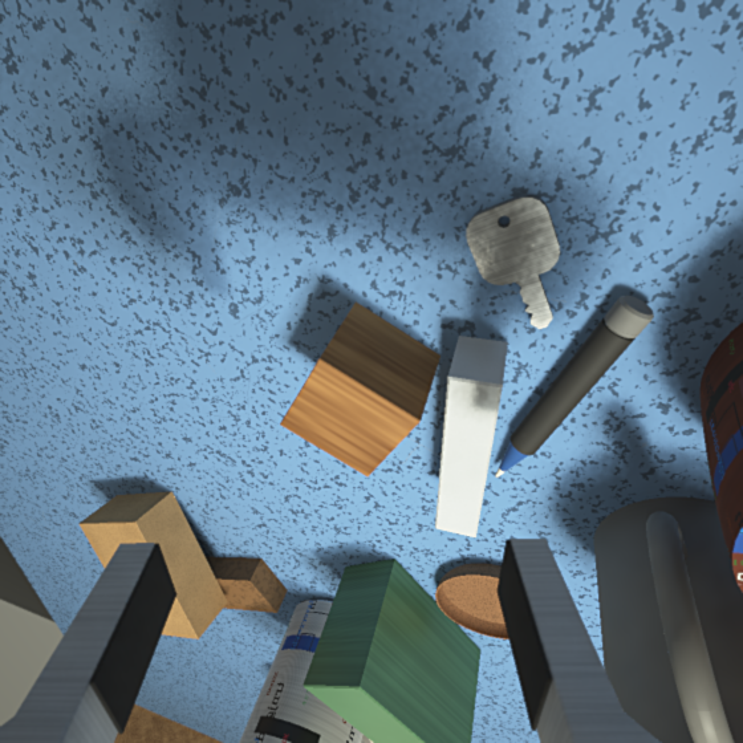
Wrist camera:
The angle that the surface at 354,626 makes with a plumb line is 0 deg.
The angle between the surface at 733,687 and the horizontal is 90 deg.
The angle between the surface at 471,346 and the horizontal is 90 deg.
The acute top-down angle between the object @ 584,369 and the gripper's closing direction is 71 deg.
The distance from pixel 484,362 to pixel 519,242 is 4.3 centimetres.
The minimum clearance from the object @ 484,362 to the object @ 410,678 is 8.3 centimetres.
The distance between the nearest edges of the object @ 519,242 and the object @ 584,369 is 1.4 centimetres.
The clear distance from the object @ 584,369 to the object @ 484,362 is 0.4 centimetres.
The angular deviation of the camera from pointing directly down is 41 deg.
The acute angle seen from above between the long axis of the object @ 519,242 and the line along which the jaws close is 63 deg.
